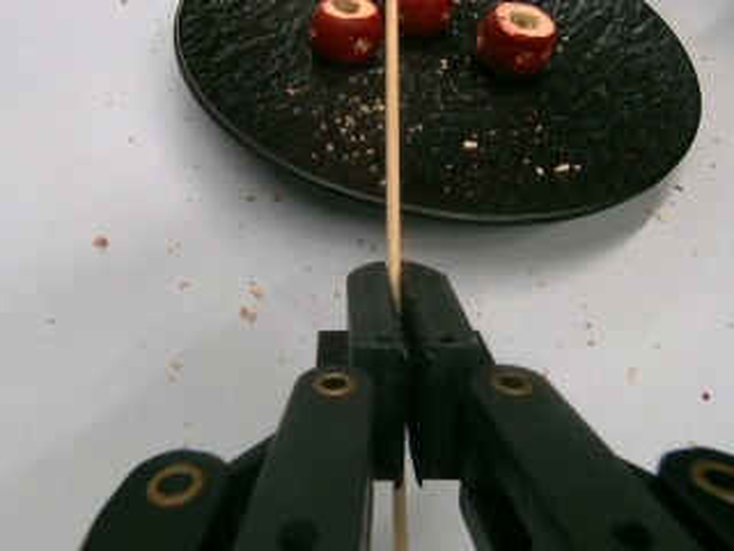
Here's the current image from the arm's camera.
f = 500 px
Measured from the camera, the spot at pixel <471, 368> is 3.0 in away.
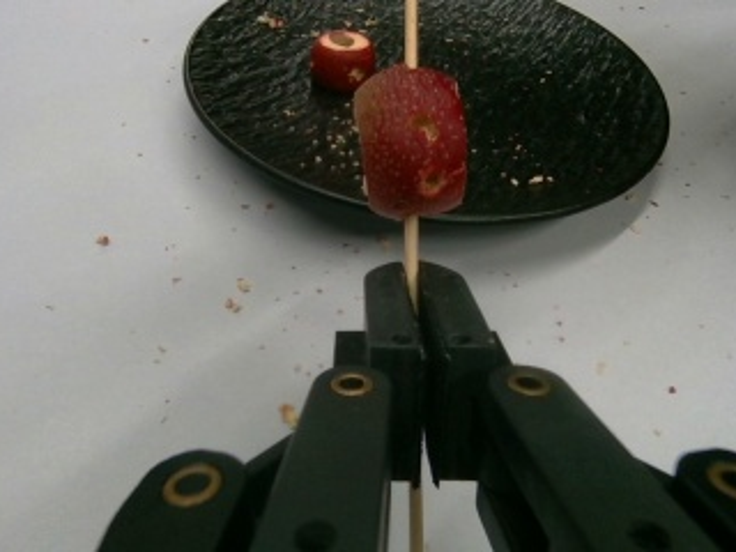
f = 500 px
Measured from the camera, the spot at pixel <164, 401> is 5.4 in away.
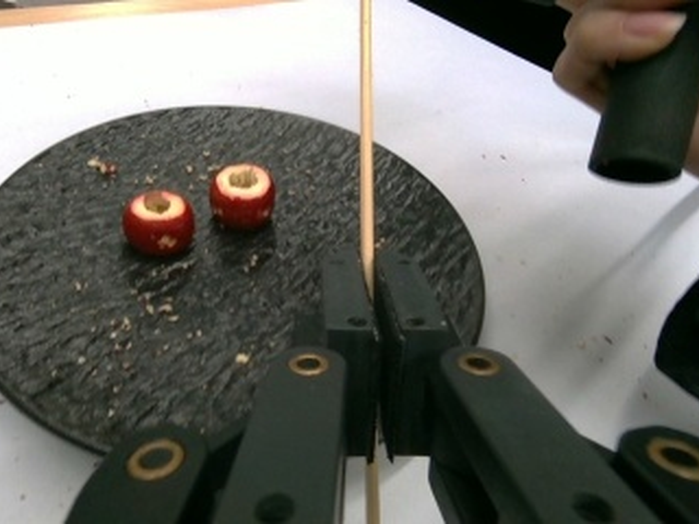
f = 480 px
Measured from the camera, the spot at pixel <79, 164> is 8.5 in away.
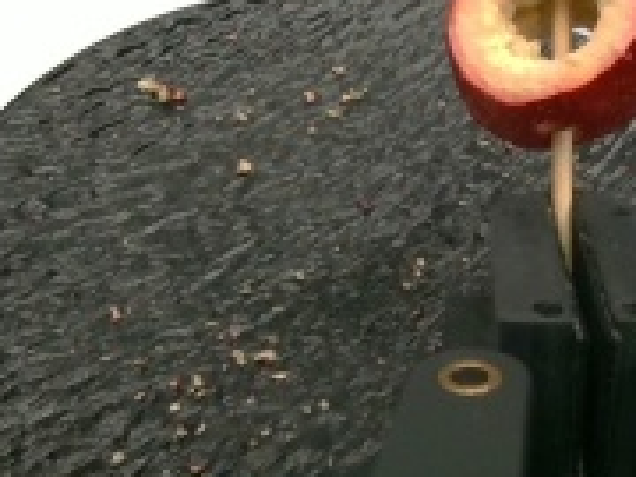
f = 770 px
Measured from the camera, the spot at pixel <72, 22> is 10.9 in away.
